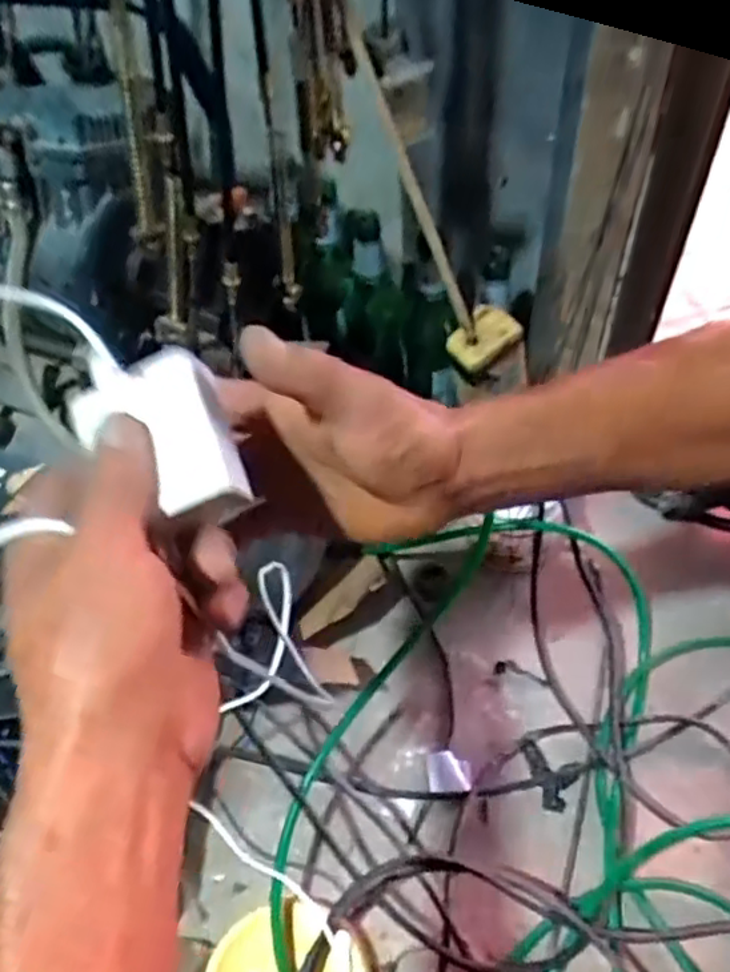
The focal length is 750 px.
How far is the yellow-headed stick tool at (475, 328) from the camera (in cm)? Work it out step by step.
Edges: (348, 32), (518, 344)
True span across the line of sight ≈ 26.4 cm
Span in pixels = √((518 - 348)² + (344 - 32)²) = 355 px
Distance = focal length × true span / span in pixels = 750 × 26.4 / 355 = 55.8 cm
